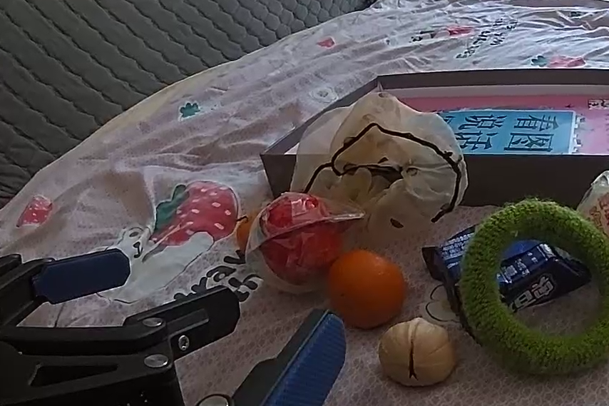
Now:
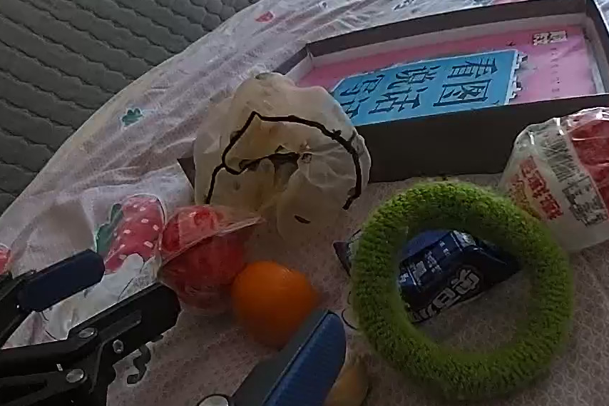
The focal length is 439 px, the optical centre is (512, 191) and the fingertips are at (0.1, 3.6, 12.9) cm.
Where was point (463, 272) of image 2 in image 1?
[542, 278]
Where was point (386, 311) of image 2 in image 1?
[491, 295]
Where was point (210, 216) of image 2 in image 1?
[319, 204]
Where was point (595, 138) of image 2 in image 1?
out of view
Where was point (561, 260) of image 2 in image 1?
out of view
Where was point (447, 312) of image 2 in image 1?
[523, 311]
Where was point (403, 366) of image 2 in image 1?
[499, 340]
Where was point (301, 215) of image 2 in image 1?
[396, 219]
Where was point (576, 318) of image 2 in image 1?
out of view
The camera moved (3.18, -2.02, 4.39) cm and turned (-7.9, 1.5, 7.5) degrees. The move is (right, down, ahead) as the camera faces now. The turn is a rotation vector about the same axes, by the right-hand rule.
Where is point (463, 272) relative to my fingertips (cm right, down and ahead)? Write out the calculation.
Match in image 1: (542, 278)
Lens distortion: small
Corrected for the turn = (542, 278) rotated by (7.9, -1.5, -7.5) degrees = (537, 213)
Parallax in x = 537 - 463 = 74 px
Pixels from centre = 537 - 512 = 25 px
Depth = (focal length * move right - pixels from centre * move ahead) / parallax = (439 * 3.18 - 25 * 4.39) / 74 = (1396.02 - 109.75) / 74 = 1286.27 / 74 = 17.4 cm
Right of the camera = (x - centre x) * depth / focal length = (463 - 512) * 17.4 / 439 = -1.9 cm
Down from the camera = (y - centre y) * depth / focal length = (272 - 191) * 17.4 / 439 = 3.2 cm
From the fingertips = (right, down, depth) - fingertips = (-1.9, 3.2, 17.4) - (0.1, 3.6, 12.9) = (-2.0, -0.4, 4.5) cm
Is that point where the fingertips would close? no
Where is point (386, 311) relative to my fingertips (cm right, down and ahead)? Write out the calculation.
Match in image 1: (491, 295)
Lens distortion: small
Corrected for the turn = (491, 295) rotated by (7.9, -1.5, -7.5) degrees = (490, 235)
Parallax in x = 490 - 386 = 104 px
Pixels from centre = 490 - 512 = -22 px
Depth = (focal length * move right - pixels from centre * move ahead) / parallax = (439 * 3.18 - (-22) * 4.39) / 104 = (1396.02 - (-96.58)) / 104 = 1492.6 / 104 = 14.4 cm
Right of the camera ~ -4.3 cm
Down from the camera ~ 4.2 cm
From the fingertips = (right, down, depth) - fingertips = (-4.3, 4.2, 14.4) - (0.1, 3.6, 12.9) = (-4.4, 0.6, 1.5) cm
Is that point where the fingertips would close? maybe
